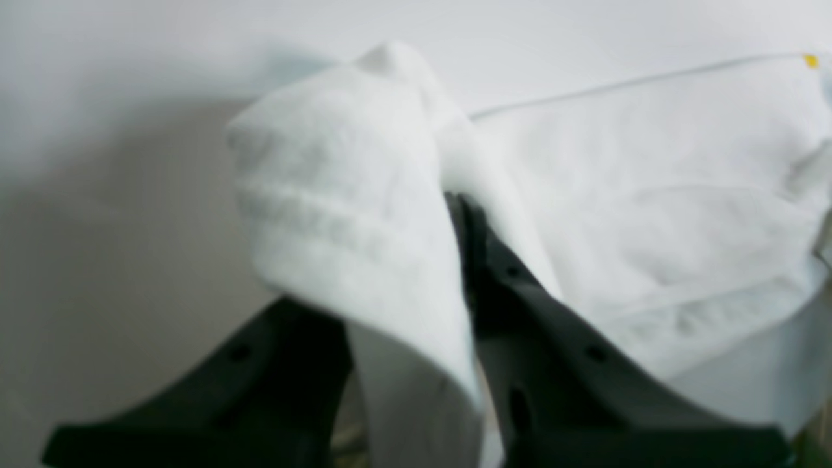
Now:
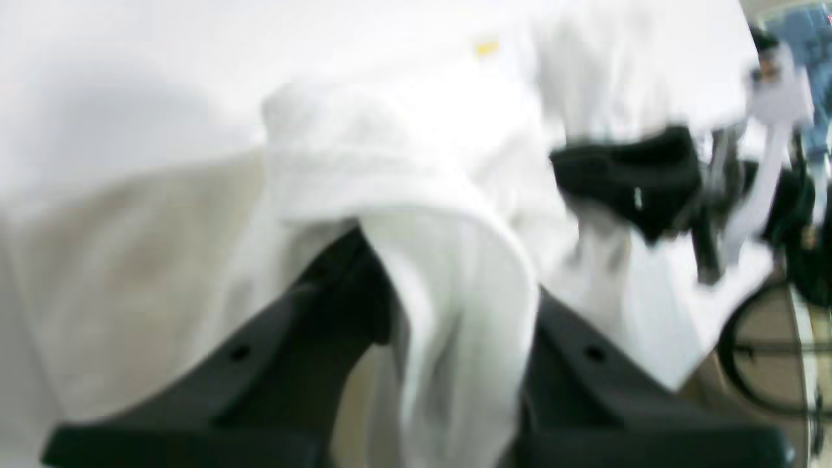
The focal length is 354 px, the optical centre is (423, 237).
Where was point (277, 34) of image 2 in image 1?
out of view
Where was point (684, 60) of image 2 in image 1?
out of view
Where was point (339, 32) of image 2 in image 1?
out of view
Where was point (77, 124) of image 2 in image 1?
out of view
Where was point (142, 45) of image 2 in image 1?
out of view
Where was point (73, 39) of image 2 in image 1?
out of view
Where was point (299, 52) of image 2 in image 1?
out of view
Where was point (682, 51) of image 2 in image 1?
out of view
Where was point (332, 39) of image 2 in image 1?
out of view
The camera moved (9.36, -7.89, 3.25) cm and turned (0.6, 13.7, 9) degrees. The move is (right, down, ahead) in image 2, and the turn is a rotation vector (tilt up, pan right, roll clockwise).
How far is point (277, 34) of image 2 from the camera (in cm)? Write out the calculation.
In image 1: out of view, so can't triangulate
Estimated depth ≈ 17.8 cm
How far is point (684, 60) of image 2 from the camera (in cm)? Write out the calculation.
In image 1: out of view, so can't triangulate
Estimated depth ≈ 38.8 cm
